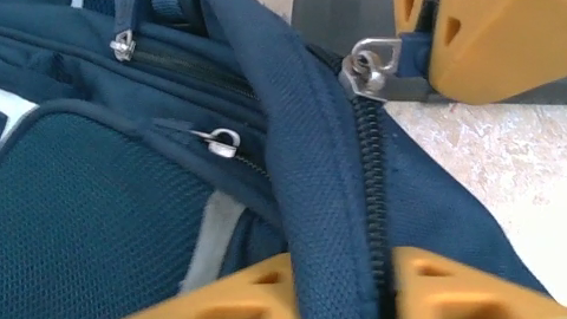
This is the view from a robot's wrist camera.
**Question:** Which way should you move, and how far in each direction, so you point directly at the main zipper located at (373, 186)?
**Answer:** 0.2 in to the right; 0.8 in up

